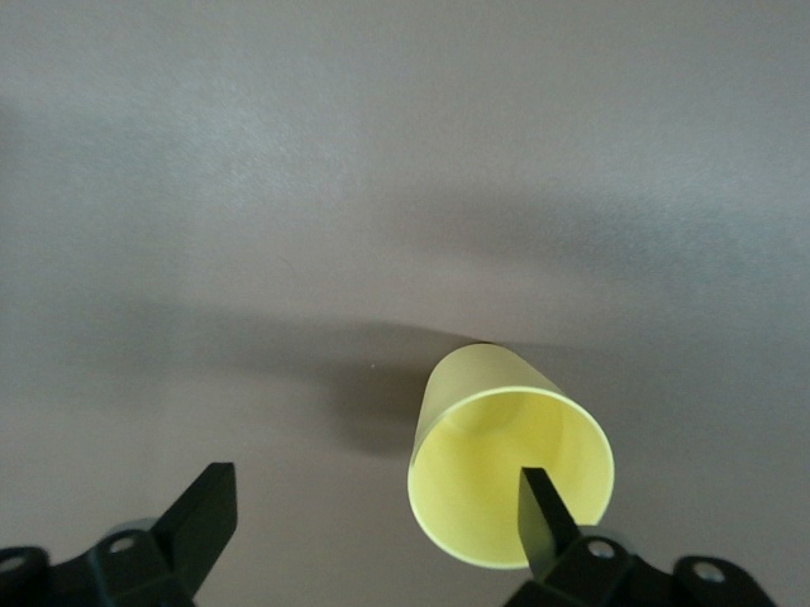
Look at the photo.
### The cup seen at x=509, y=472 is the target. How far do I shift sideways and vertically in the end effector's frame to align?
0.059 m to the right, 0.023 m down.

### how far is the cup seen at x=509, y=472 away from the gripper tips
0.096 m.

